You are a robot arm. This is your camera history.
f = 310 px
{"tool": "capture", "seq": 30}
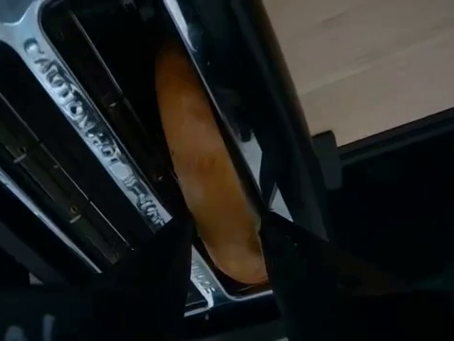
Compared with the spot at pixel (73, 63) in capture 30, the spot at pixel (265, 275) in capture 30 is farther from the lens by 4 centimeters.
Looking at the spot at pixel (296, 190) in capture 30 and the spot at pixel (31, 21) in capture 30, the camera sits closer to the spot at pixel (31, 21) in capture 30.
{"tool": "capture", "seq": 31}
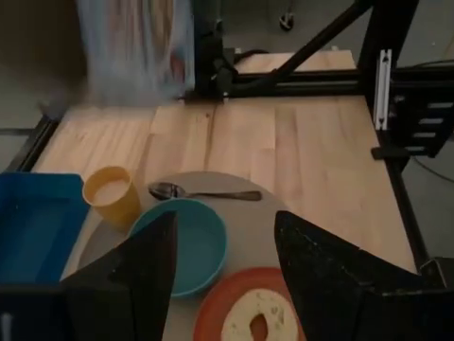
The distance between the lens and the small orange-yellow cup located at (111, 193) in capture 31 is 48 centimeters.
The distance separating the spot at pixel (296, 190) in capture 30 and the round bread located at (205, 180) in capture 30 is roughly 3 centimeters.
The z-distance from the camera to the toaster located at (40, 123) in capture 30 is 10 centimeters.
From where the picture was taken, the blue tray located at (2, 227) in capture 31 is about 55 centimeters away.
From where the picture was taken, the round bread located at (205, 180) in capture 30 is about 10 centimeters away.
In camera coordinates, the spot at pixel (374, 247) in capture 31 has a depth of 49 centimeters.
